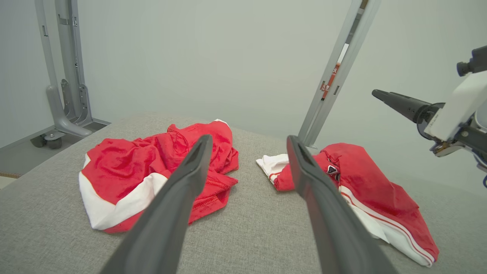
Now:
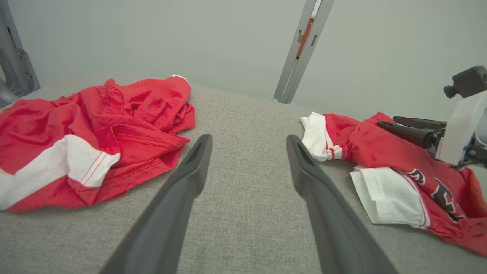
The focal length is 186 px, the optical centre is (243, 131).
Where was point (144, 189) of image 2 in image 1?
[204, 221]
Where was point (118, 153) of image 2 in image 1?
hidden
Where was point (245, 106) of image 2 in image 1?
[277, 150]
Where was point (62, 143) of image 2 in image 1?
[148, 179]
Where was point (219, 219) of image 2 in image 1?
[265, 253]
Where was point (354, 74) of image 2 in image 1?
[375, 121]
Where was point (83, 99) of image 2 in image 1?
[159, 142]
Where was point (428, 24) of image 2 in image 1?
[446, 78]
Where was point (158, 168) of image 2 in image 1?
[215, 204]
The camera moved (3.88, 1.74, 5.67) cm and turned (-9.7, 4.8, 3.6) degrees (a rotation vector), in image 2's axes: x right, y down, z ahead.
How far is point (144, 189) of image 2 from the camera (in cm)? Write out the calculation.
Match in image 1: (204, 221)
Lens distortion: small
Corrected for the turn = (204, 221) rotated by (9.7, -4.8, -3.6) degrees = (195, 189)
Parallax in x = 195 - 144 = 51 px
Pixels from centre = 195 - 243 = -48 px
Depth = (focal length * move right - pixels from centre * move ahead) / parallax = (186 * 3.88 - (-48) * 5.67) / 51 = (721.68 - (-272.16)) / 51 = 993.84 / 51 = 19.5 cm
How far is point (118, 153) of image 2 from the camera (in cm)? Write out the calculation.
Match in image 1: hidden, so can't triangulate
Depth by eye ~ 18.3 cm
